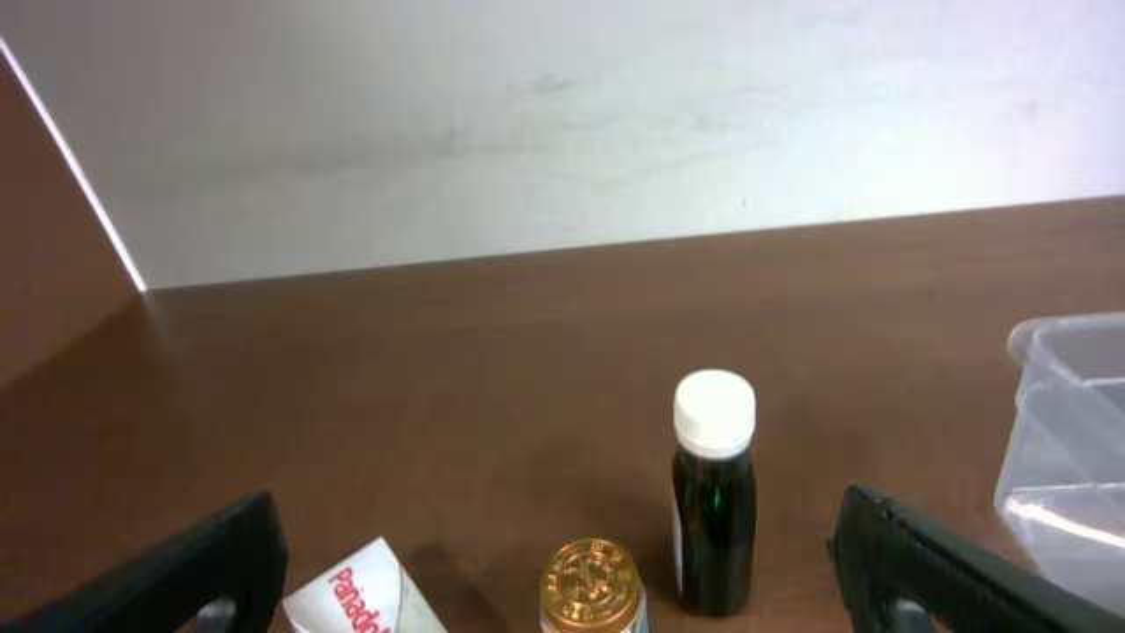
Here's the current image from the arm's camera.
farther target (the gold-capped jar, the container at (1060, 489)):
container
true width of the white cap (centimeters):
3
measured distance the dark bottle at (712, 473) to the white cap at (712, 419) (centimeters):
2
